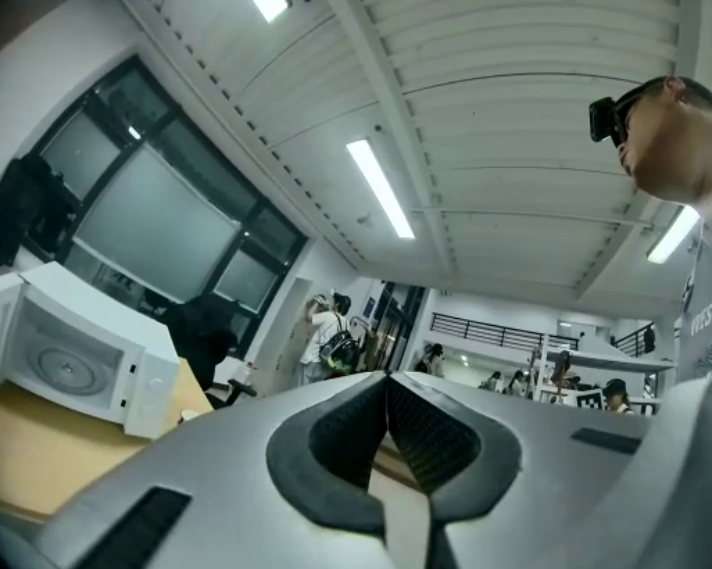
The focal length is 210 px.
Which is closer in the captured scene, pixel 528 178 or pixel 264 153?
pixel 528 178

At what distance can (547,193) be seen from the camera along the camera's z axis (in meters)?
1.26

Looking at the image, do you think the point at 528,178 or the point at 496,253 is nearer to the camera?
the point at 528,178

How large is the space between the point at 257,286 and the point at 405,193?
253.5cm

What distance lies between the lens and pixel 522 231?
1773 mm

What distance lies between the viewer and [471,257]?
263.9cm

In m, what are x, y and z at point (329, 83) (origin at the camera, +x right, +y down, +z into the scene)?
(-0.279, -1.656, 1.325)

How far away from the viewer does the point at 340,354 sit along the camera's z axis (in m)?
2.34

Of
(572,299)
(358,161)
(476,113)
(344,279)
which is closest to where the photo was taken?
(476,113)

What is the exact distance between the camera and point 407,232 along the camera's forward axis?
2187 millimetres

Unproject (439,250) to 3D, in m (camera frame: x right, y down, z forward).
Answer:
(1.076, -0.440, 2.548)

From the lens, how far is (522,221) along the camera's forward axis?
1.67 meters

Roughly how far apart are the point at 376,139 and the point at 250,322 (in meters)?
3.04

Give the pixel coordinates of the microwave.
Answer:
(71,361)

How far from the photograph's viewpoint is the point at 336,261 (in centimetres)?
392.2

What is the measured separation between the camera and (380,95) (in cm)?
111.2

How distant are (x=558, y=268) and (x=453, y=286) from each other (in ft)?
5.29

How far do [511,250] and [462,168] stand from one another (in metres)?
1.30
